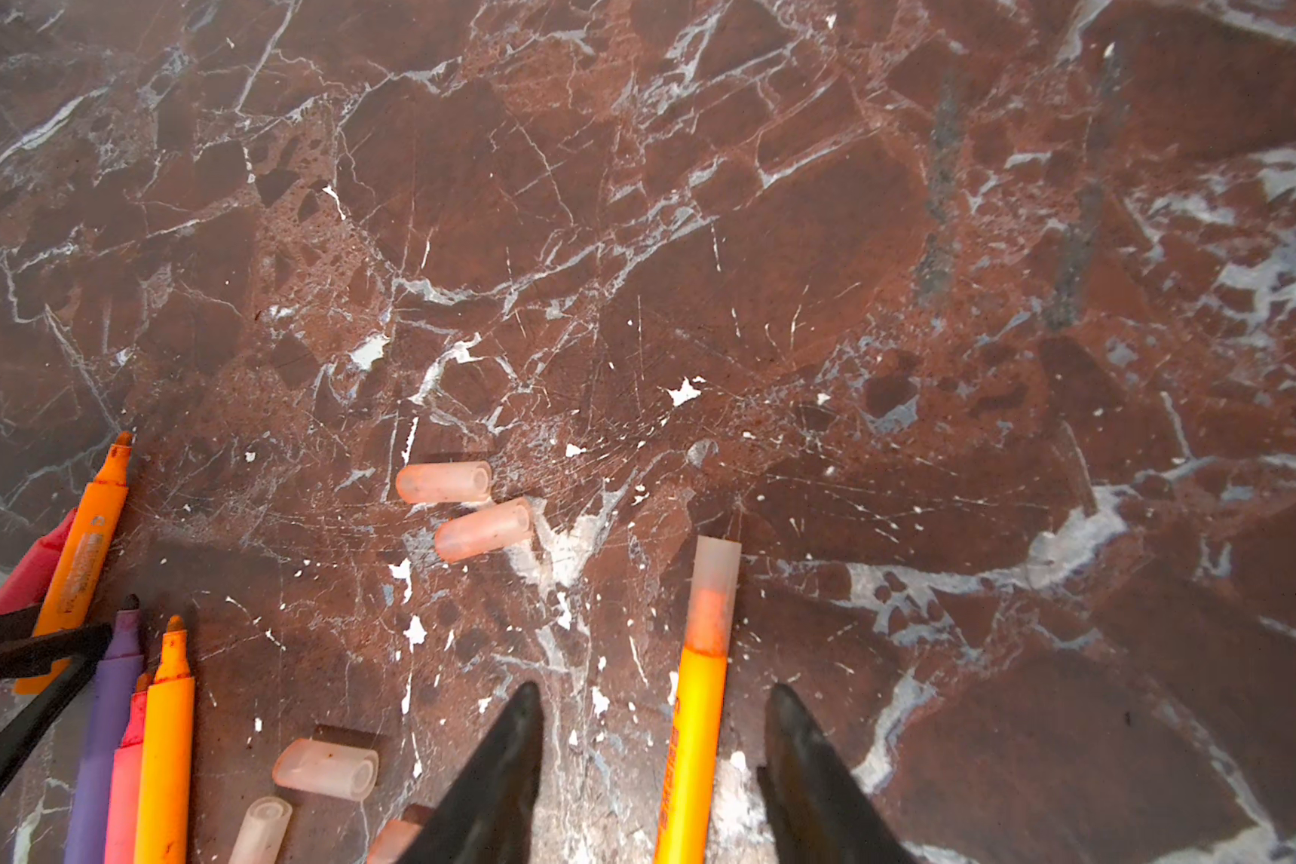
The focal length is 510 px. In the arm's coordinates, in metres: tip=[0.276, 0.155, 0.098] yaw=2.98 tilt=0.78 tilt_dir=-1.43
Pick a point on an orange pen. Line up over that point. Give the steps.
Orange pen: at (683, 828)
Going straight down, the gripper lands at: (709, 644)
Error right in the picture ≈ -0.010 m
Error up in the picture ≈ -0.049 m
Picture right, in the arm's axes = (cos(yaw), sin(yaw)) = (cos(2.98), sin(2.98)) = (-0.987, 0.161)
Picture up, in the arm's axes = (-sin(yaw), cos(yaw)) = (-0.161, -0.987)
Move = error right * picture right + error up * picture up = -0.010 * (-0.987, 0.161) + (-0.049) * (-0.161, -0.987) = (0.018, 0.047) m
Target = tip + move = (0.276, 0.155) + (0.018, 0.047) = (0.294, 0.202) m
Length of the move = sqrt(0.018^2 + 0.047^2) = 0.050 m
Lined up before the move (within 0.02 m)? 0.050 >= 0.02, so no
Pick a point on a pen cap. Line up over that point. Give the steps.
Pen cap: at (718, 554)
Going straight down, the gripper lands at: (709, 644)
Error right in the picture ≈ 0.004 m
Error up in the picture ≈ 0.027 m
Picture right, in the arm's axes = (cos(yaw), sin(yaw)) = (cos(2.98), sin(2.98)) = (-0.987, 0.161)
Picture up, in the arm's axes = (-sin(yaw), cos(yaw)) = (-0.161, -0.987)
Move = error right * picture right + error up * picture up = 0.004 * (-0.987, 0.161) + 0.027 * (-0.161, -0.987) = (-0.008, -0.026) m
Target = tip + move = (0.276, 0.155) + (-0.008, -0.026) = (0.268, 0.129) m
Length of the move = sqrt((-0.008)^2 + (-0.026)^2) = 0.027 m
Lined up before the move (within 0.02 m)? 0.027 >= 0.02, so no
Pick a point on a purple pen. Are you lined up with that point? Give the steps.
Purple pen: at (120, 667)
Going straight down, the gripper lands at: (709, 644)
Error right in the picture ≈ -0.270 m
Error up in the picture ≈ -0.016 m
Picture right, in the arm's axes = (cos(yaw), sin(yaw)) = (cos(2.98), sin(2.98)) = (-0.987, 0.161)
Picture up, in the arm's axes = (-sin(yaw), cos(yaw)) = (-0.161, -0.987)
Move = error right * picture right + error up * picture up = -0.270 * (-0.987, 0.161) + (-0.016) * (-0.161, -0.987) = (0.269, -0.028) m
Target = tip + move = (0.276, 0.155) + (0.269, -0.028) = (0.545, 0.127) m
Length of the move = sqrt(0.269^2 + (-0.028)^2) = 0.270 m
Lined up (within 0.02 m)? 0.270 >= 0.02, so no
